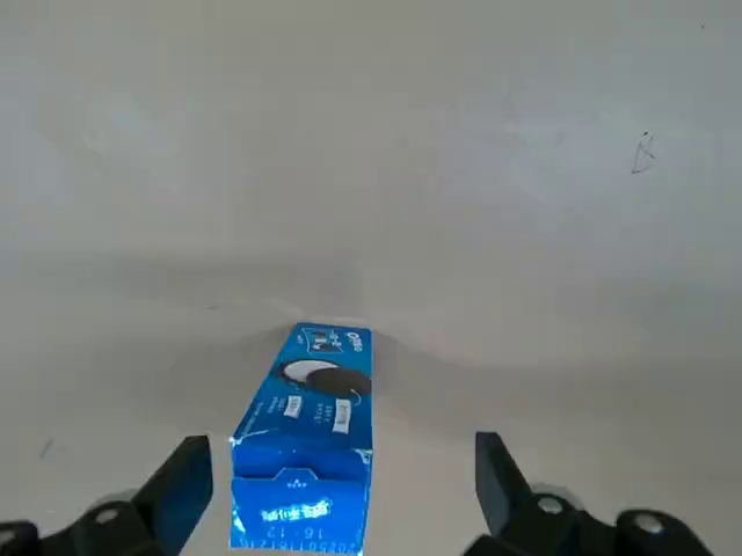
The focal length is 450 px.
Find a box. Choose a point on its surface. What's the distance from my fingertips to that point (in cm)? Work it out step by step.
Where the fingertips would meet: at (348, 437), depth ≈ 15.6 cm
Box: at (303, 446), depth ≈ 18.8 cm
Forward = object depth - fingertip depth = 18.8 - 15.6 = 3.2 cm
Right of the fingertips ≈ -2.1 cm
Down from the fingertips ≈ 1.6 cm
Distance = √(forward² + right² + down²) = √(3.2² + (-2.1)² + 1.6²) = 4.1 cm
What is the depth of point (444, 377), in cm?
36.5
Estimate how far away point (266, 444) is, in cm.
18.8
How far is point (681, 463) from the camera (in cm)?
37.6
